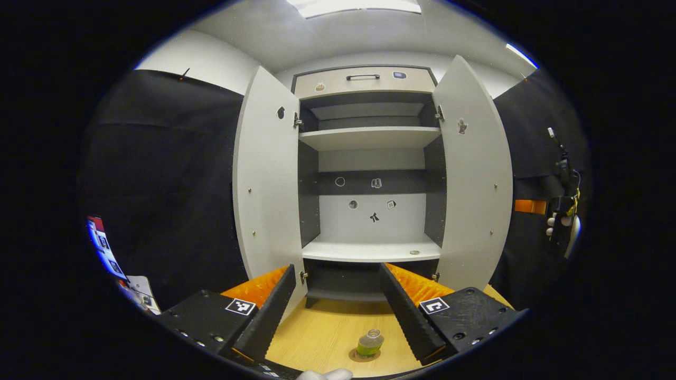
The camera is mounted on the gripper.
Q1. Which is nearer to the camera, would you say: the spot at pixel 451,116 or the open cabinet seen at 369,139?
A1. spot at pixel 451,116

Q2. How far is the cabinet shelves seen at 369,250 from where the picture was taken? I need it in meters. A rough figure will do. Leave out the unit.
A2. 0.53

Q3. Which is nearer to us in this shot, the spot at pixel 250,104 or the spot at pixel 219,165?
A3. spot at pixel 250,104

